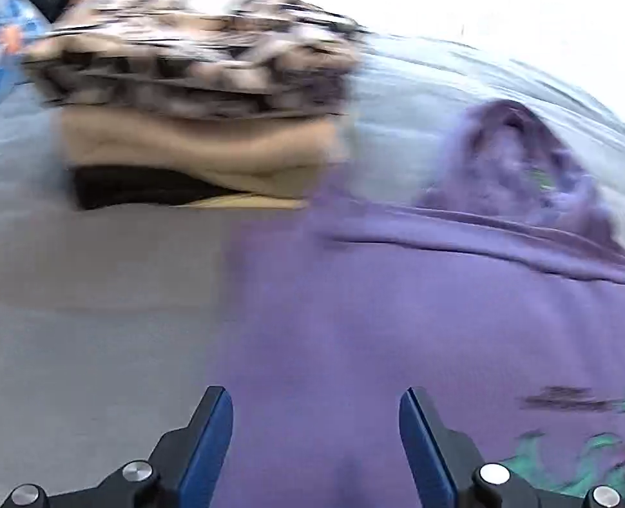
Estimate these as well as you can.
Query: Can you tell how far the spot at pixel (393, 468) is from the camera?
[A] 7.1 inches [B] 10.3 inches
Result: A
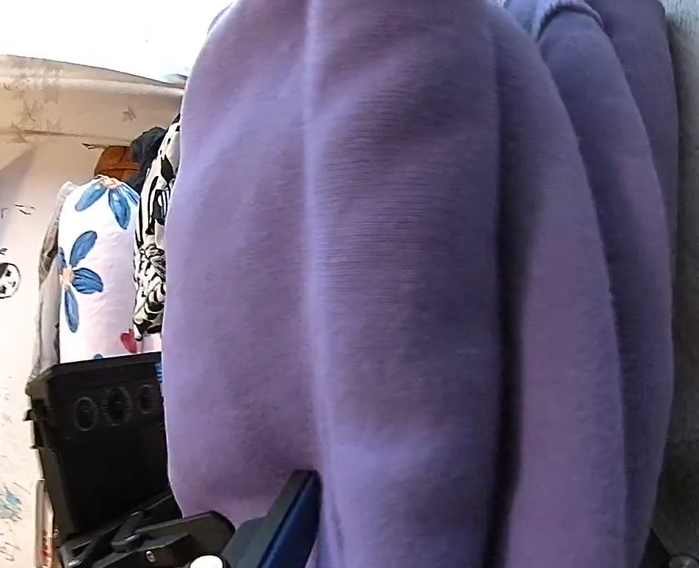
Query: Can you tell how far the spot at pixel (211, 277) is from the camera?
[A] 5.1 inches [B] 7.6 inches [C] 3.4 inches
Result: A
